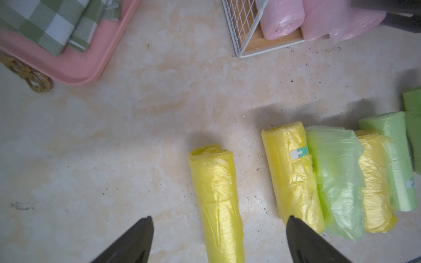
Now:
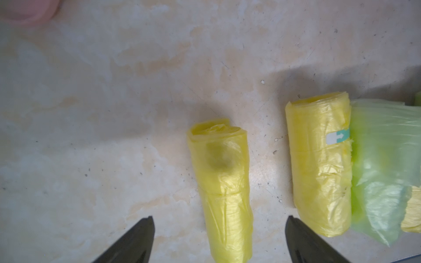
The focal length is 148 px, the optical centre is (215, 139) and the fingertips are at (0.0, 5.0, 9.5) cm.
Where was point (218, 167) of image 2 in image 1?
[211, 179]
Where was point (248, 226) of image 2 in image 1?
[239, 231]
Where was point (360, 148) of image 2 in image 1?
[318, 161]
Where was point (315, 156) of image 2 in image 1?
[285, 168]
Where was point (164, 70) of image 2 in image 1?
[171, 110]
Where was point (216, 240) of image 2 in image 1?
[212, 245]
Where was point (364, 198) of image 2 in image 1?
[329, 201]
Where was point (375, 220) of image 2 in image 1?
[340, 219]
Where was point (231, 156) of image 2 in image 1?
[220, 170]
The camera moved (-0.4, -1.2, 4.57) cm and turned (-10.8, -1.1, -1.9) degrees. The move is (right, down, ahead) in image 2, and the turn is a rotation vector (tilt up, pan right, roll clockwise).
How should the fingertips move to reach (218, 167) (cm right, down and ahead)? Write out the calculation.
Same point in image 1: (211, 179)
Lens distortion: small, but non-square pixels can throw off triangulation
Depth by eye ≈ 12.4 cm
Right of the camera ≈ 0.2 cm
Down from the camera ≈ 2.2 cm
Offset = (right, down, depth) − fingertips = (0.2, 2.2, 12.4) − (0.0, 5.0, 9.5) = (0.2, -2.8, 2.9) cm
Would the fingertips close on that exact spot? no
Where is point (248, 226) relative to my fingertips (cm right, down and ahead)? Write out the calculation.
Same point in image 1: (239, 231)
Lens distortion: small
With the camera's turn undone = (239, 231) rotated by (10.8, 1.1, 1.9) degrees = (237, 197)
Disparity in y = 197 − 226 = -29 px
Pixels from centre = 197 − 139 = 58 px
Depth = (focal length × move down − pixels from centre × move ahead) ÷ disparity = (148 × (-1.2) − 58 × 4.57) ÷ (-29) = (-177.6 − 265.06) ÷ (-29) = -442.66 ÷ (-29) = 15.3 cm
Right of the camera ≈ 3.4 cm
Down from the camera ≈ 8.4 cm
Offset = (right, down, depth) − fingertips = (3.4, 8.4, 15.3) − (0.0, 5.0, 9.5) = (3.4, 3.4, 5.8) cm
Would the fingertips close on that exact spot? no
